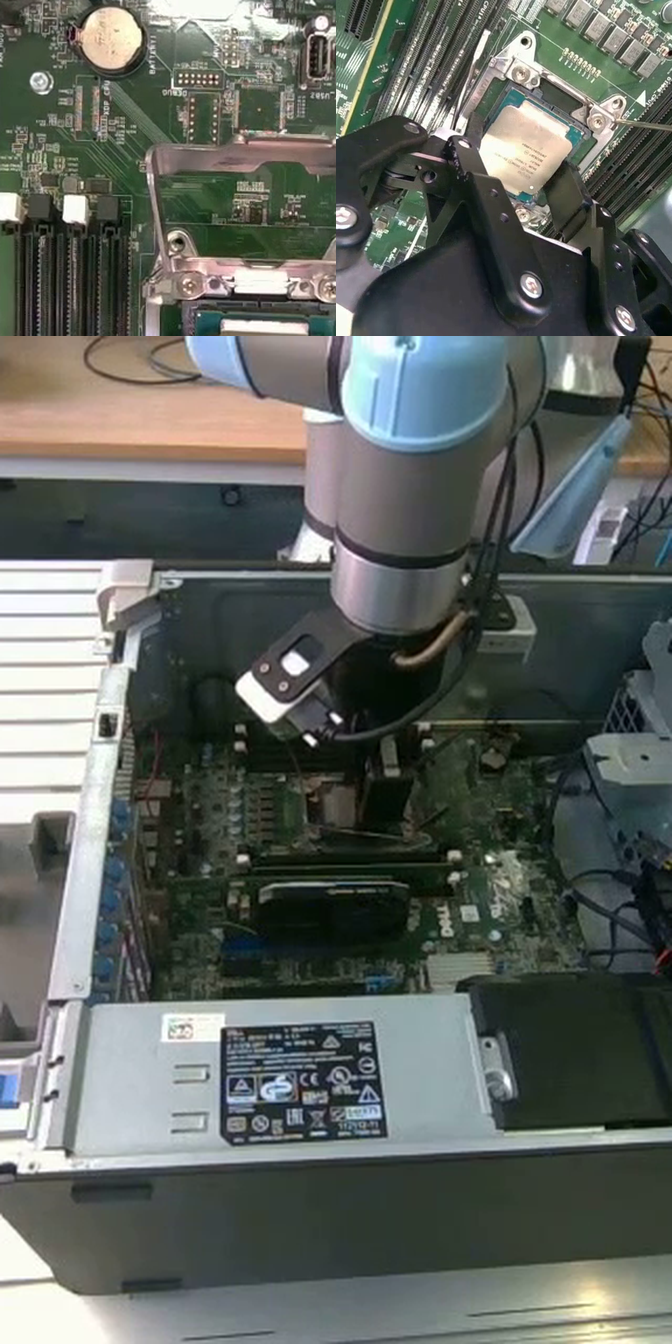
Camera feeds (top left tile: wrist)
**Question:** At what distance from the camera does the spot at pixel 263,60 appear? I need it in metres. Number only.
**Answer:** 0.15

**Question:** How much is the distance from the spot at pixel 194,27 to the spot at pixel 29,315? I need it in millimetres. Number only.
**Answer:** 112

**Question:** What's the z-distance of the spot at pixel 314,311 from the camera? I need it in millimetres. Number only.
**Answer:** 146

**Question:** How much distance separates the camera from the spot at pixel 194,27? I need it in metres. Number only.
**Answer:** 0.16

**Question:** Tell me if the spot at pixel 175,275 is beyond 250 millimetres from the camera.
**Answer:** No.

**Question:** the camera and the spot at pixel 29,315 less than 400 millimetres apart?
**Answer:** Yes.

